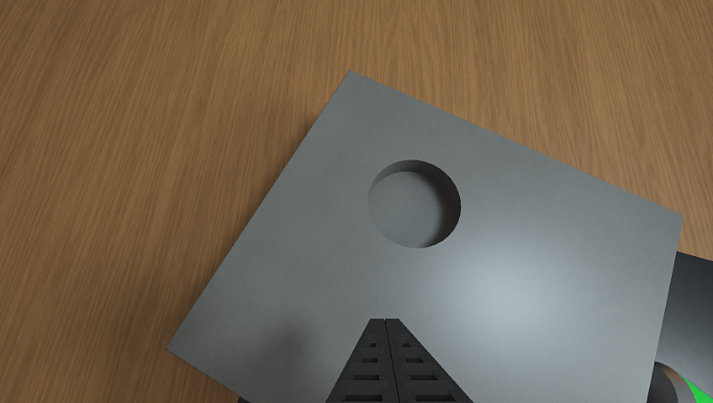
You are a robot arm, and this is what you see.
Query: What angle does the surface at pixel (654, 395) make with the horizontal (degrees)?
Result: ~90°.
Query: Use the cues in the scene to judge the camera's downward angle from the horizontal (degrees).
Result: ~71°.
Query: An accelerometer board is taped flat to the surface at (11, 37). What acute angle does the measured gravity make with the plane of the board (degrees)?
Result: ~90°.
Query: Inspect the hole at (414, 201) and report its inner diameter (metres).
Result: ~0.054 metres.
